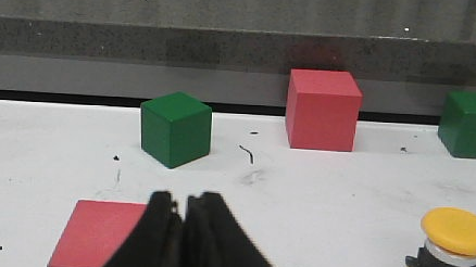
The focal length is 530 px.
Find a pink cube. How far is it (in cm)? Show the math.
Pixel: (325, 98)
Opposite edges: (321, 148), (326, 70)
Span in pixels = sqrt((326 - 321)^2 + (148 - 70)^2) = 78 px
True span: about 7.9 cm
Distance from the camera = focal length * true span / span in pixels = 530 * 7.9 / 78 = 53.7 cm
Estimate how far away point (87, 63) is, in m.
0.58
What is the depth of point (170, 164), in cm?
47.4
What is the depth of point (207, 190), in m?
0.45
